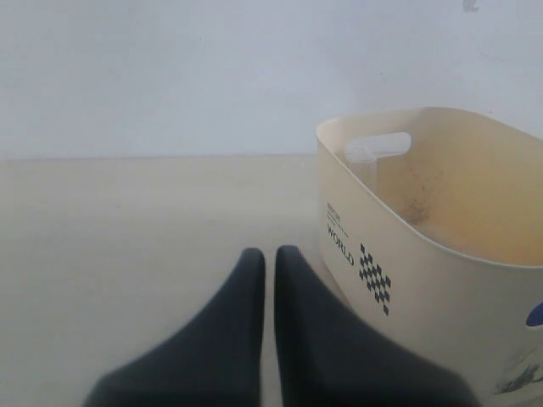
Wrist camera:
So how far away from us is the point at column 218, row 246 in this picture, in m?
0.484 m
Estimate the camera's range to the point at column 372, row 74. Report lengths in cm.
64.2 cm
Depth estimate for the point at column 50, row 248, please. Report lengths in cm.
48.8 cm
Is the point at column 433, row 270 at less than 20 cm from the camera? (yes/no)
no
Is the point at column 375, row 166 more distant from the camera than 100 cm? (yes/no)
no
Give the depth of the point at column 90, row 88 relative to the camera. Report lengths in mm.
645 mm
